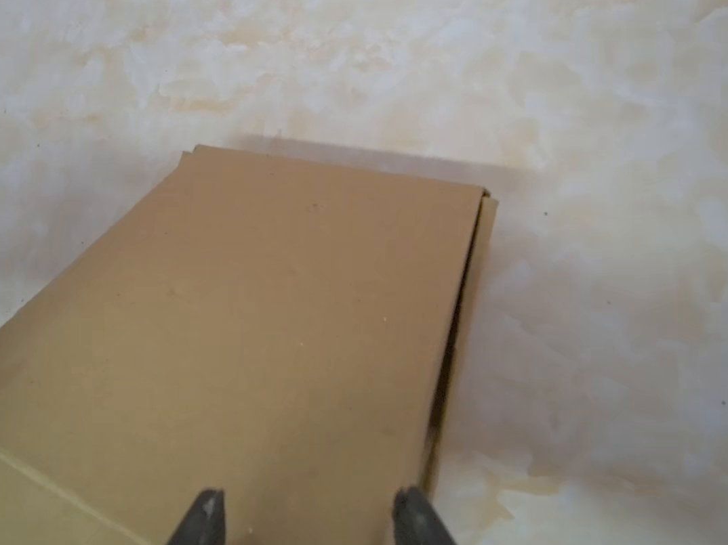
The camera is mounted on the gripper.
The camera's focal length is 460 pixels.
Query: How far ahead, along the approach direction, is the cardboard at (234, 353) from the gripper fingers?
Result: 0.061 m
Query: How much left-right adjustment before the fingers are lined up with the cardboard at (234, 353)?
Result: 0.022 m left
